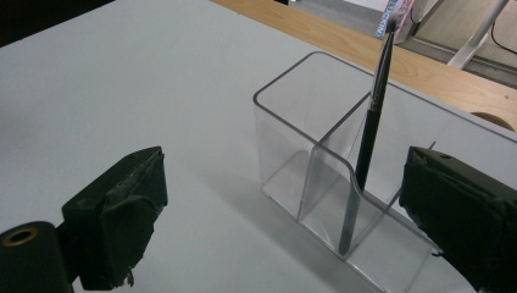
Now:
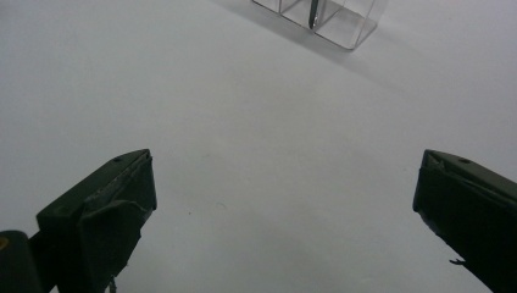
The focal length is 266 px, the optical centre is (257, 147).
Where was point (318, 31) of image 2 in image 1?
[353, 256]
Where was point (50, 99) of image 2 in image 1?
out of view
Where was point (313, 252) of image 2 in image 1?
out of view
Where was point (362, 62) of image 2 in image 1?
out of view
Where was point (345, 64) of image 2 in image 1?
out of view
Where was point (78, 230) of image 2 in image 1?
on the gripper
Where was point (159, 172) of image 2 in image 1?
out of view
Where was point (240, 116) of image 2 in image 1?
out of view
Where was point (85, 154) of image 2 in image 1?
out of view
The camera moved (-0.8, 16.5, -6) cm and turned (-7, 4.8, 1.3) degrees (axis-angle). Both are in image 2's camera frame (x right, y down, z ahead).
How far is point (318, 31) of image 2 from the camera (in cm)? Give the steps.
In image 1: (353, 256)
Lens distortion: small
Without the rotation = (353, 256) rotated by (7, -4.8, -1.3) degrees = (327, 216)
Parallax in y = 216 − 31 = 185 px
Pixels from centre = 216 − 147 = 69 px
Depth = (focal length × move down − pixels from centre × move ahead) / parallax = (266 × 16.5 − 69 × (-6)) / 185 = (4389 − (-414)) / 185 = 4803 / 185 = 26.0 cm
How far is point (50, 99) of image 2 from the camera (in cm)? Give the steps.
In image 1: out of view, so can't triangulate
Depth by eye ≈ 21.4 cm
